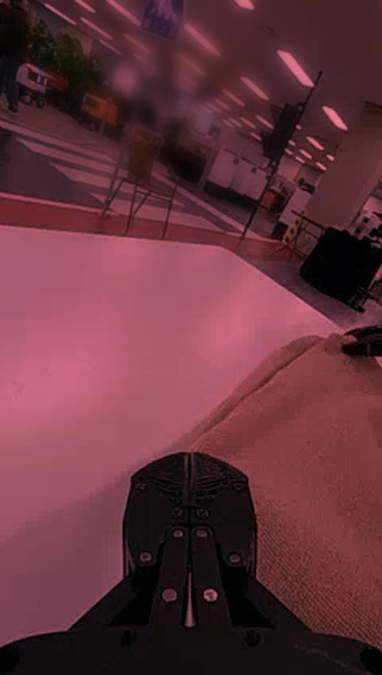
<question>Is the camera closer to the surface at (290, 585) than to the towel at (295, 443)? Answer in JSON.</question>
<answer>{"estimate": true}</answer>
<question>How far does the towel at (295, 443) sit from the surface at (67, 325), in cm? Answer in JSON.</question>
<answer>{"estimate_cm": 24.2}</answer>
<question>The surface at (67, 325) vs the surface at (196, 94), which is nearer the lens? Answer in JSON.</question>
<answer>{"estimate": "surface at (67, 325)"}</answer>
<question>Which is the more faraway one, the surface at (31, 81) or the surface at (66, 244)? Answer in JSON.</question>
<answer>{"estimate": "surface at (31, 81)"}</answer>
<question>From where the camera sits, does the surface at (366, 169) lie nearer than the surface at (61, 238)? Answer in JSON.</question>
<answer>{"estimate": false}</answer>
